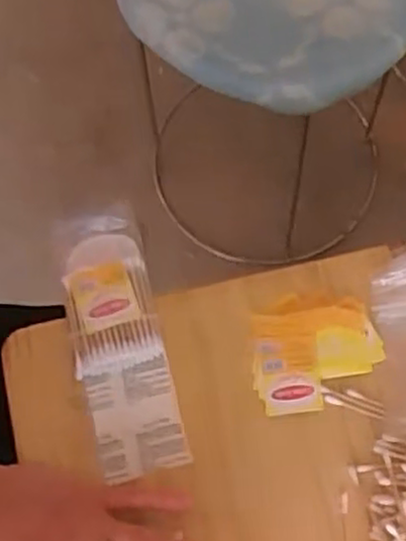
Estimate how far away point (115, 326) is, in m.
0.503
